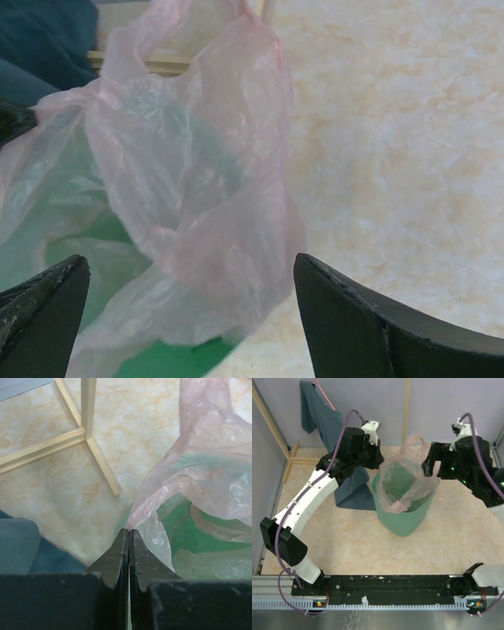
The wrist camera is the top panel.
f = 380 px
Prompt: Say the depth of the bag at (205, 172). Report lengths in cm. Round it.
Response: Maybe 23 cm.

